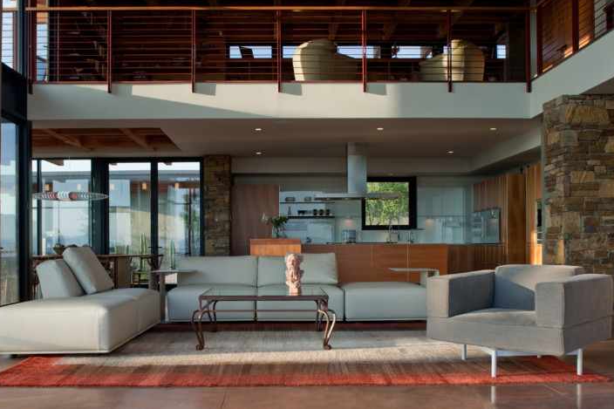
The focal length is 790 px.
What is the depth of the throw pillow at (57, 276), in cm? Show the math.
Opposite edges: (40, 291), (83, 291)
True size ≈ 34.2 cm
Size in the image = 83 − 40 = 43 px
Distance = focal length × true size / size in the image = 790 × 34.2 / 43 = 628.3 cm
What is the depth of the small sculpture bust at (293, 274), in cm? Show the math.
Opposite edges: (293, 252), (295, 295)
True size ≈ 35.6 cm
Size in the image = √((295 − 293)² + (295 − 252)²) = 43 px
Distance = focal length × true size / size in the image = 790 × 35.6 / 43 = 654.0 cm
